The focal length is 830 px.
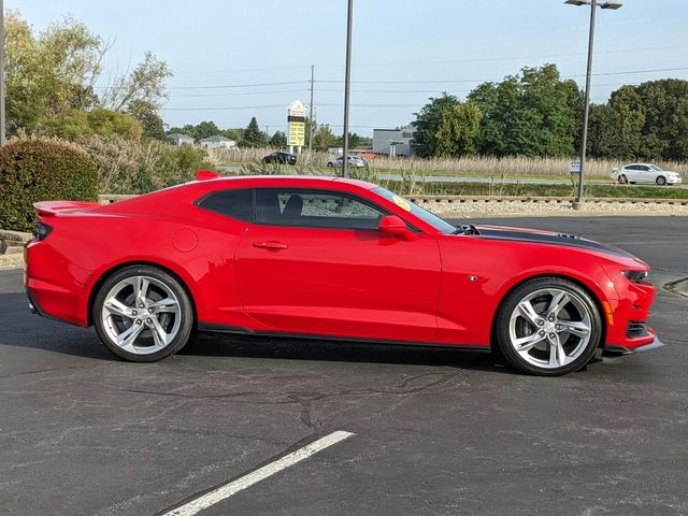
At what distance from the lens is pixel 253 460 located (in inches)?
173

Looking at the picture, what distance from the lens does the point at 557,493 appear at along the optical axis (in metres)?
4.00

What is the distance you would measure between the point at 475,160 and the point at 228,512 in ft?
189

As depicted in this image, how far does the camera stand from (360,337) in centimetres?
627

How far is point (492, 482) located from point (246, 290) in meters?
2.80

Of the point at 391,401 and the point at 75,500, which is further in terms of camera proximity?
the point at 391,401

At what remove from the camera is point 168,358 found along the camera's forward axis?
668 cm

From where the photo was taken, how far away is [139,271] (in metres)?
6.42

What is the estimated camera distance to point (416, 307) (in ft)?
20.3

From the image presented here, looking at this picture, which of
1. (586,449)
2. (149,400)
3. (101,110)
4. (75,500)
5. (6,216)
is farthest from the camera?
(101,110)

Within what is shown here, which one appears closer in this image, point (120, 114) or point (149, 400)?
point (149, 400)

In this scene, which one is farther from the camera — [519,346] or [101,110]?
[101,110]

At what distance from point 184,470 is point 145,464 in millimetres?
223

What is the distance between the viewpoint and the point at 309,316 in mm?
6273

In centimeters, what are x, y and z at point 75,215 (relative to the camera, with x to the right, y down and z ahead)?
(-214, -34, 664)

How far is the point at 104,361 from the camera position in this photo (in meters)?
6.57

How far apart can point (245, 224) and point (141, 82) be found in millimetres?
47179

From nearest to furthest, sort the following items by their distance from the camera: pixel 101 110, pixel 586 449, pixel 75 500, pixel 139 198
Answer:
pixel 75 500 < pixel 586 449 < pixel 139 198 < pixel 101 110

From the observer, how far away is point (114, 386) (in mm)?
5828

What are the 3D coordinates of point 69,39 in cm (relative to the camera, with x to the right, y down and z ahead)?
(-1495, -1191, 4525)

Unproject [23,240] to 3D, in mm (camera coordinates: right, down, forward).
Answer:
(-5199, -287, 13469)

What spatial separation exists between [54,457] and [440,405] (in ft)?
7.89

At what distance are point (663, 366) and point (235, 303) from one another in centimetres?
347
